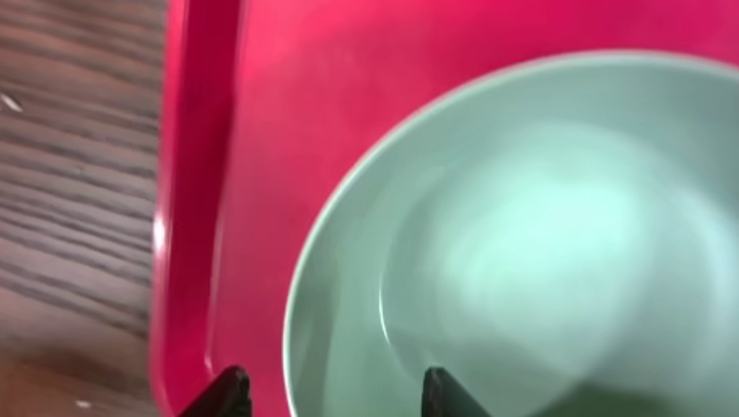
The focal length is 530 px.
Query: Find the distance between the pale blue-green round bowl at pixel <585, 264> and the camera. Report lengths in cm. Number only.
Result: 15.0
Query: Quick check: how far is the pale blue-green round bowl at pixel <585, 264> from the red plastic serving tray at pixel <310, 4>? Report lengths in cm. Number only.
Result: 10.4
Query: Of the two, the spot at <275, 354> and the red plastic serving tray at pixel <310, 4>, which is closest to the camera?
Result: red plastic serving tray at pixel <310, 4>
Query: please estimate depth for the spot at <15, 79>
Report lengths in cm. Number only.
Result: 16.4
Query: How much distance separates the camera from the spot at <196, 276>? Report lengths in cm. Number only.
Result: 17.1
